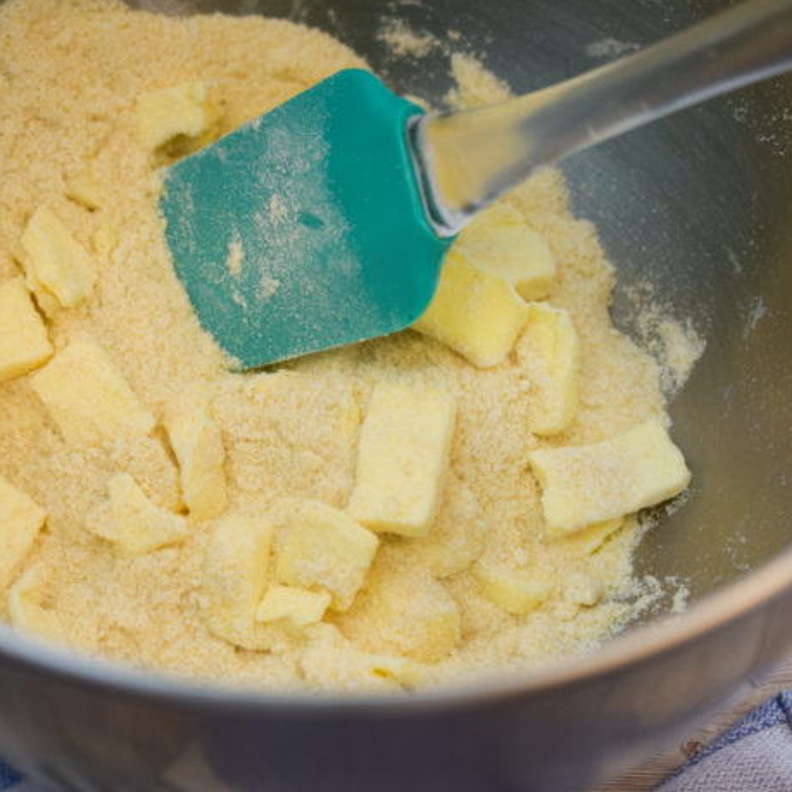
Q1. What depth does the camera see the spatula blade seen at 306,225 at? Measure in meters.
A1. 0.414 m

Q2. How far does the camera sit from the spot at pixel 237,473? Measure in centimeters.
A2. 40.6 cm

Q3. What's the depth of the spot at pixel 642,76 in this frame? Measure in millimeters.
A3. 342 mm

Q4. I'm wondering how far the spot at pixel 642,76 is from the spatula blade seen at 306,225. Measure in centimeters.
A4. 9.9 cm

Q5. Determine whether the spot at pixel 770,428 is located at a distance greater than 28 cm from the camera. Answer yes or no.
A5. yes

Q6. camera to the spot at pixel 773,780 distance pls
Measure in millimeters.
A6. 392 mm

